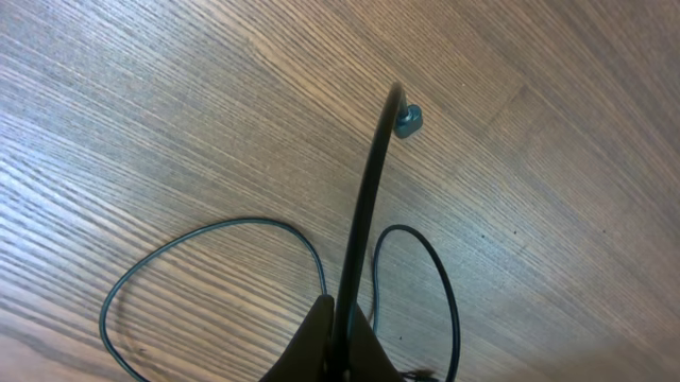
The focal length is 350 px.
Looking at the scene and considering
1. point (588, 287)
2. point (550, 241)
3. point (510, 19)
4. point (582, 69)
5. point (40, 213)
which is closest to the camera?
point (40, 213)

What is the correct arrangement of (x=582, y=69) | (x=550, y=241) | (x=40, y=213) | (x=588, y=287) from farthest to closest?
(x=588, y=287)
(x=550, y=241)
(x=582, y=69)
(x=40, y=213)

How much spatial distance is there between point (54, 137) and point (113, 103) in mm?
37

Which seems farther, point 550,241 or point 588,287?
point 588,287

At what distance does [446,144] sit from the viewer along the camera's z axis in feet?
0.803

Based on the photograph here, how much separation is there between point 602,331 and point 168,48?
45.9 centimetres

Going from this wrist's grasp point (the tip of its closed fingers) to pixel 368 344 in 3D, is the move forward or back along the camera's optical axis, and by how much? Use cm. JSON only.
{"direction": "back", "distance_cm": 3.0}

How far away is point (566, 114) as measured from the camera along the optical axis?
259mm

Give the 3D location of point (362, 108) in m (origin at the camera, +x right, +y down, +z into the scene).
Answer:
(0.014, -0.054, 0.223)

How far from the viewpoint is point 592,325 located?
344mm

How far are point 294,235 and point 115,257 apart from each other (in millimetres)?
115

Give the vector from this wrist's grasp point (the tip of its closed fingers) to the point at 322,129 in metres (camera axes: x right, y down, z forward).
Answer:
(-0.011, -0.074, 0.127)

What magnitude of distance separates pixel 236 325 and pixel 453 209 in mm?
184

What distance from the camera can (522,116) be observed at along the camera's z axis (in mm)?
251

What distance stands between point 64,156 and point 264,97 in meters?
0.118

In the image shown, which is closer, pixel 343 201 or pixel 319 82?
pixel 319 82

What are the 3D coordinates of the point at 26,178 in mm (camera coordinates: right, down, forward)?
(-179, -7, 194)

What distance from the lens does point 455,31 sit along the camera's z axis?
0.221m

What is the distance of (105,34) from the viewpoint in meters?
0.181

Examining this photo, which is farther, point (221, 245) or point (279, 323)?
point (279, 323)

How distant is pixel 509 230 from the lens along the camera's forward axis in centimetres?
28.2

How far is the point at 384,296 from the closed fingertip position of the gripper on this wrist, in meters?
0.190

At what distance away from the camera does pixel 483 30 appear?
0.224 m

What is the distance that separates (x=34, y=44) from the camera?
0.175 meters

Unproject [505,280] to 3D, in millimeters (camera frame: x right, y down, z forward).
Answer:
(143, 77, 299)

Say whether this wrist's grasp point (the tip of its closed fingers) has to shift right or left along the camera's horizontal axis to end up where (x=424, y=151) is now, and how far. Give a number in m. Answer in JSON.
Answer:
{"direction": "right", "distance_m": 0.060}

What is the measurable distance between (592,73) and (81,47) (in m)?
0.332
